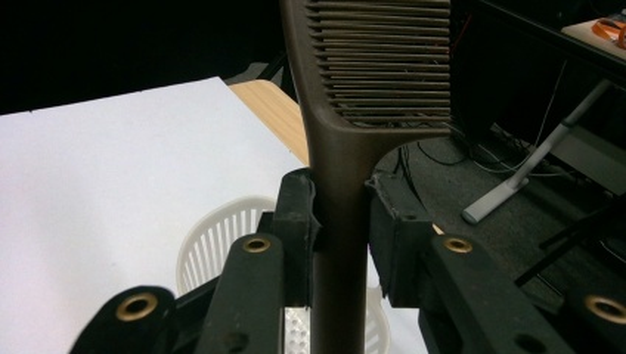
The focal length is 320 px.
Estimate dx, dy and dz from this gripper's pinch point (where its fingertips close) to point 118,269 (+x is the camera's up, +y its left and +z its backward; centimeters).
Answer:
(-7.3, 17.5, -16.2)

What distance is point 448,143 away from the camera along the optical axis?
1675mm

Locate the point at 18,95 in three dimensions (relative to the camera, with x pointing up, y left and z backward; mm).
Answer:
(163, 589, -639)

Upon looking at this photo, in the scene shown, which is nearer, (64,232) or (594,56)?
(64,232)

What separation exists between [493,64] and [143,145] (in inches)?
57.93

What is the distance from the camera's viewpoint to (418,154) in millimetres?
1562

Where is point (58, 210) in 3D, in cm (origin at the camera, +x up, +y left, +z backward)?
(-3.2, 24.1, -30.2)

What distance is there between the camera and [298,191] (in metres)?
0.089

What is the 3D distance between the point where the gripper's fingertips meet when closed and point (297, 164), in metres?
0.298

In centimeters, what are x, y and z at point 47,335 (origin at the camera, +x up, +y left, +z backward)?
(-11.6, 19.2, -23.2)

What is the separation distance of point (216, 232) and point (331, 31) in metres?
0.174

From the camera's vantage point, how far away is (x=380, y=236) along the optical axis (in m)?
0.084

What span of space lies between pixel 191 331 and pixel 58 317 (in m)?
0.255

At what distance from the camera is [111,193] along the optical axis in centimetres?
32.6

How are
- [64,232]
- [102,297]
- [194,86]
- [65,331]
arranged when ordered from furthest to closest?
[194,86] → [64,232] → [102,297] → [65,331]

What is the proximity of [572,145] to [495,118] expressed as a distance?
0.944 ft

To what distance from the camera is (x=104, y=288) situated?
0.858 ft

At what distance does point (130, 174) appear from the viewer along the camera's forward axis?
348 mm

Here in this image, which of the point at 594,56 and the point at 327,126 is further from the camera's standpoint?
the point at 594,56

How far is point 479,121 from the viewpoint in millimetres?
1469

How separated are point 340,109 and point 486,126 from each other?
5.069 ft

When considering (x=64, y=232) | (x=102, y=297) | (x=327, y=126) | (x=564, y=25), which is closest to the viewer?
(x=327, y=126)

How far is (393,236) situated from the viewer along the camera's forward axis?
0.241 ft

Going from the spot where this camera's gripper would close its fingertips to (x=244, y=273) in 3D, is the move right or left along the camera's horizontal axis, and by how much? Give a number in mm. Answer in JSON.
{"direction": "left", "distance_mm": 22}

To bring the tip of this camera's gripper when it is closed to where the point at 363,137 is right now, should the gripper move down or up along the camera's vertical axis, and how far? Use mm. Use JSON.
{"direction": "up", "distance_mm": 17}

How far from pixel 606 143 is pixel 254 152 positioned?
134.9cm

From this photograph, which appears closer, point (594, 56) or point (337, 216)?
point (337, 216)
